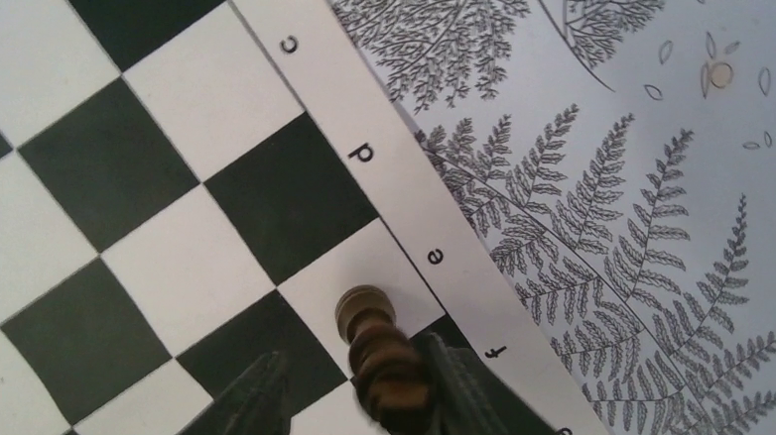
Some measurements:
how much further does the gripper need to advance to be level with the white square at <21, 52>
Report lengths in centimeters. 5.1 centimeters
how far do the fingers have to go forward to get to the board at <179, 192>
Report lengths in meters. 0.041 meters
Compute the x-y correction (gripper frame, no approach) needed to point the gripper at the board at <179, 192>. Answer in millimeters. left 56 millimeters, then up 27 millimeters
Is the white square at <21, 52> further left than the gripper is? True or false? true
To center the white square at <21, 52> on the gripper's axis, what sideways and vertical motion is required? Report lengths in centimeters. left 9.7 centimeters, then up 6.5 centimeters
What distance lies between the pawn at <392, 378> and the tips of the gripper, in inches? 0.7 inches
